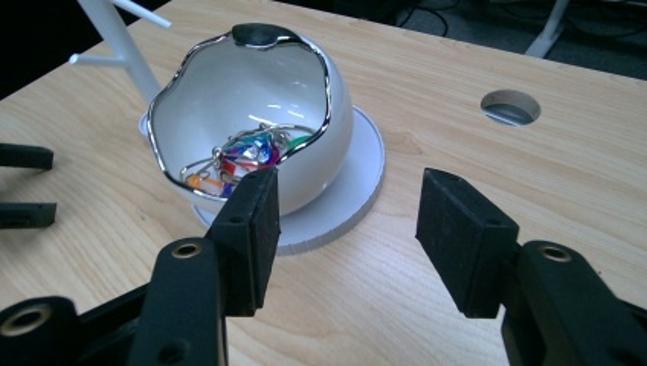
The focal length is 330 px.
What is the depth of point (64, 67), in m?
0.460
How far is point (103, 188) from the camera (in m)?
0.309
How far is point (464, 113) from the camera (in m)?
0.304
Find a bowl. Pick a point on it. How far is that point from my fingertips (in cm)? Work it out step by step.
Where the fingertips would meet: at (349, 202), depth ~ 11.2 cm
Bowl: at (251, 112), depth ~ 27.0 cm
Forward = object depth - fingertip depth = 27.0 - 11.2 = 15.8 cm
Right of the fingertips ~ -6.7 cm
Down from the fingertips ~ -6.4 cm
Distance = sqrt(forward**2 + right**2 + down**2) = sqrt(15.8**2 + (-6.7)**2 + (-6.4)**2) = 18.3 cm
